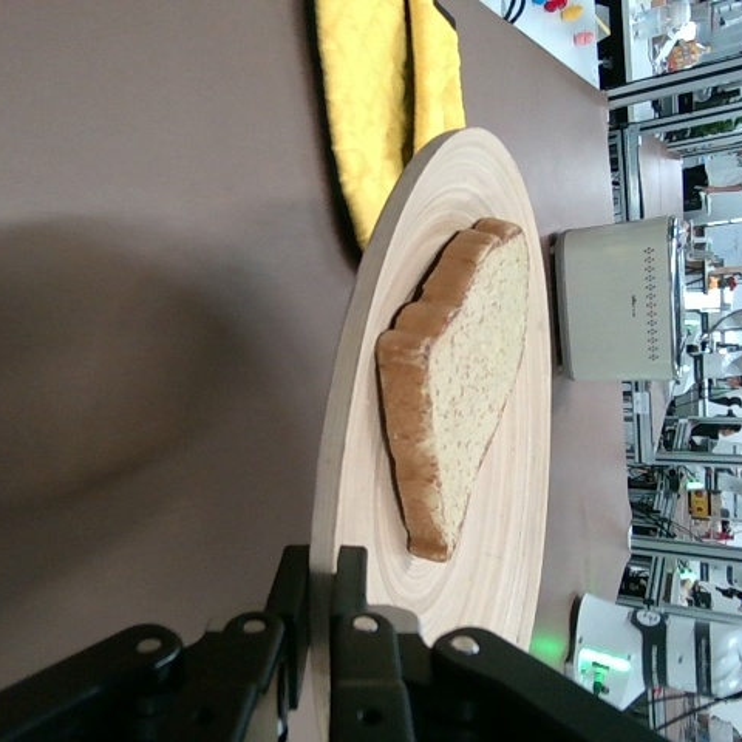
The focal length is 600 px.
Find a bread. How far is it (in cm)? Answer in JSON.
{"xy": [450, 354], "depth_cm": 22.1}
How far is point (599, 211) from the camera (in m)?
1.347
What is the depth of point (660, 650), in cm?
97.6
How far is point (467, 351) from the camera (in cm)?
23.7
